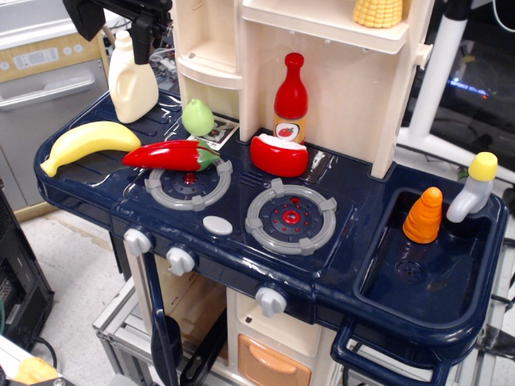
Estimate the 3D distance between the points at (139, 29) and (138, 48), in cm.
2.4
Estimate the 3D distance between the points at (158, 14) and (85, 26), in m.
0.08
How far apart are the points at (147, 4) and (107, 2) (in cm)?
4.3
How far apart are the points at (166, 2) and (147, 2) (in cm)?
1.4
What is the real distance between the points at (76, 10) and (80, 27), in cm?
2.0
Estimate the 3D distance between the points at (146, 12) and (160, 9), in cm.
1.6
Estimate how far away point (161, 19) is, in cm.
36.1
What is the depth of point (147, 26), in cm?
36.1
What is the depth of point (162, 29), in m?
0.37
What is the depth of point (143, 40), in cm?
37.1
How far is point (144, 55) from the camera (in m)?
0.39
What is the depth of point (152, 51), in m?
0.41
